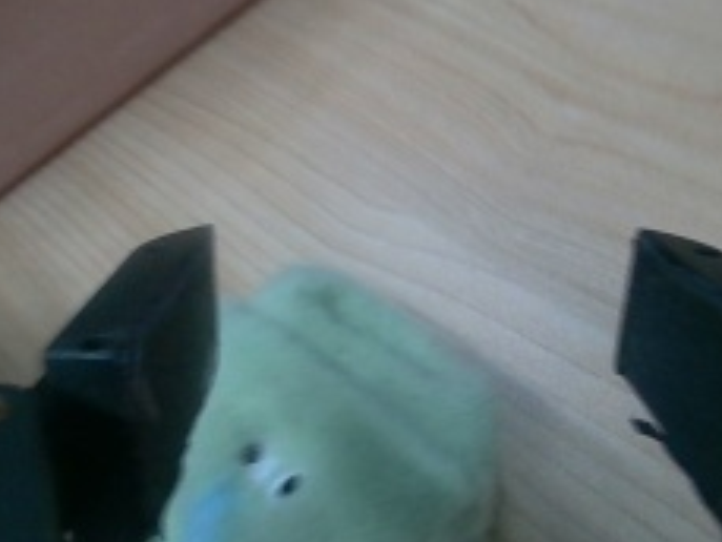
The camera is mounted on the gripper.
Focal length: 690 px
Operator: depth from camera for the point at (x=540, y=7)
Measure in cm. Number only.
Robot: 24.2
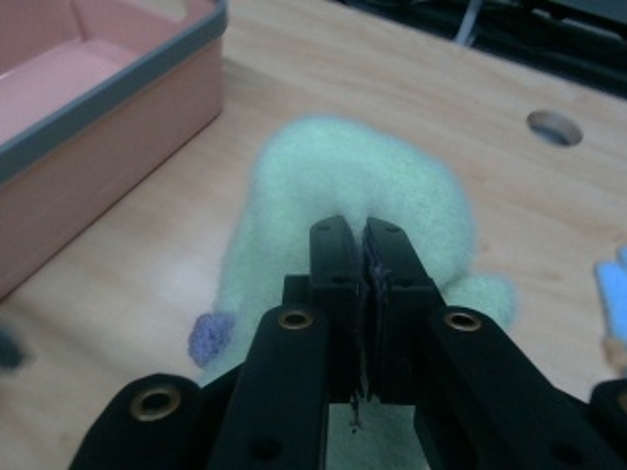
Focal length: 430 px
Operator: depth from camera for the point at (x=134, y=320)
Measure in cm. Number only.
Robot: 24.2
